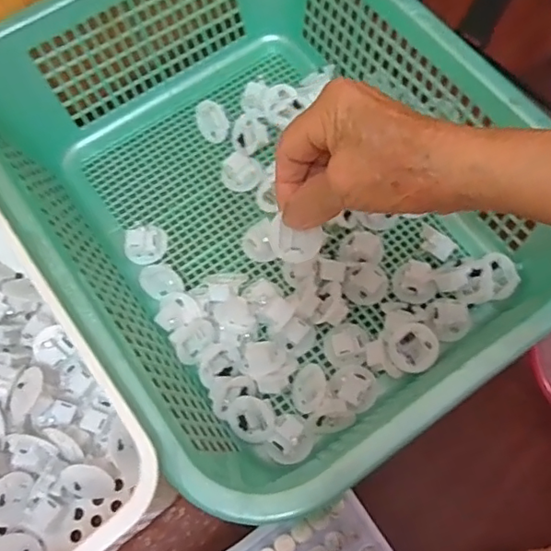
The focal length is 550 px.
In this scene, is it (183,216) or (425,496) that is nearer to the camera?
(425,496)

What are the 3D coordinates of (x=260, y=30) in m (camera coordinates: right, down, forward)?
(-0.011, -0.212, 0.505)

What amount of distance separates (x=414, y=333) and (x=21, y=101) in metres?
0.331

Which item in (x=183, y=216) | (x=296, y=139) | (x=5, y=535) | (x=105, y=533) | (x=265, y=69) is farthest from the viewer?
(x=265, y=69)

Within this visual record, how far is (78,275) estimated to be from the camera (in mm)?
339

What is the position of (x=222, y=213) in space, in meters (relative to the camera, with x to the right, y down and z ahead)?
(-0.040, -0.048, 0.444)

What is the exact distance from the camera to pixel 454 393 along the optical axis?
10.98 inches

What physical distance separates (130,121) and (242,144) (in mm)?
109

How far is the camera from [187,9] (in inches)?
18.45

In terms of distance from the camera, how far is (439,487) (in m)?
0.348

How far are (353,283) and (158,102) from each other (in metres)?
0.247

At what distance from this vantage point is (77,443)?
1.186 feet

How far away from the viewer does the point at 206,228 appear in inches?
17.30

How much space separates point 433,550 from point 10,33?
45.0 centimetres

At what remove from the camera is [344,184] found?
273 millimetres

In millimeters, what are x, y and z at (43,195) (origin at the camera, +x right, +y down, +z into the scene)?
(-157, -53, 397)

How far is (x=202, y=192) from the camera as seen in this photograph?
1.498 ft

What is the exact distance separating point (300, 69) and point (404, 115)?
0.258 m

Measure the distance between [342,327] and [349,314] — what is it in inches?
0.52

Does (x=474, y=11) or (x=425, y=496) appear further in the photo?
(x=474, y=11)

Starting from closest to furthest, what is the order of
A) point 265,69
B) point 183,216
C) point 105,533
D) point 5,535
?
point 105,533, point 5,535, point 183,216, point 265,69

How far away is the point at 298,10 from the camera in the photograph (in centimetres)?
48.7

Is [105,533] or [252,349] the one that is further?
[252,349]
